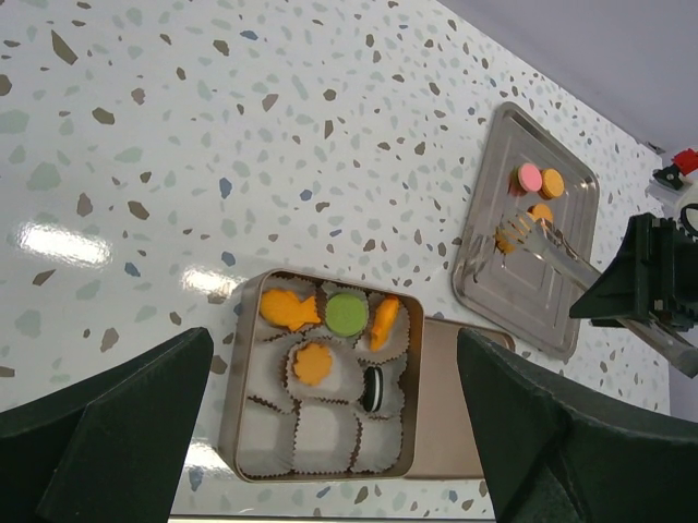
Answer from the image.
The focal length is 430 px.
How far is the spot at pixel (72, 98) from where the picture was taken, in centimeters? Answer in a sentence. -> In this image, the depth of the spot at pixel (72, 98) is roughly 37.7 centimeters.
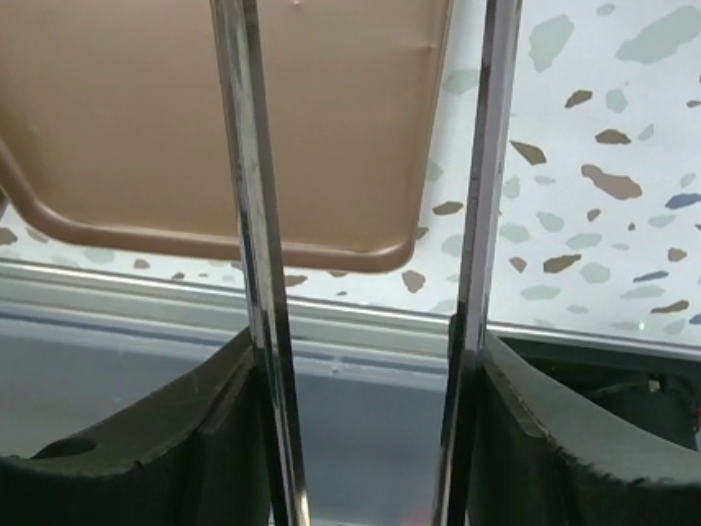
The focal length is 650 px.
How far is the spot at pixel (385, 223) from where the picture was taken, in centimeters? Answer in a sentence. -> In this image, the depth of the spot at pixel (385, 223) is roughly 29.6 centimeters.
